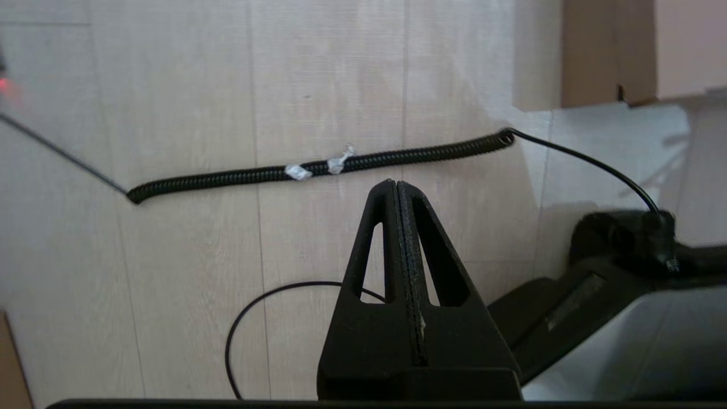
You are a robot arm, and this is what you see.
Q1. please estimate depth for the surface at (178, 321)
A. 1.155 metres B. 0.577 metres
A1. B.

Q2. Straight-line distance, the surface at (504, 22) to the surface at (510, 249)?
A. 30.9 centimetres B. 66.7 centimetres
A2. A.

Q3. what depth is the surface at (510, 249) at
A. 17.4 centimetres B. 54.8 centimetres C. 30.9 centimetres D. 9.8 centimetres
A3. B.

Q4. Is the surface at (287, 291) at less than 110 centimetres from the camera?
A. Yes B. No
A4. A.

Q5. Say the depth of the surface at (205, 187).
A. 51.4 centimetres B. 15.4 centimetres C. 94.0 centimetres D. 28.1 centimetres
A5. A.

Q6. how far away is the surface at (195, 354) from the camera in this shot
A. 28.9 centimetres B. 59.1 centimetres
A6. B.

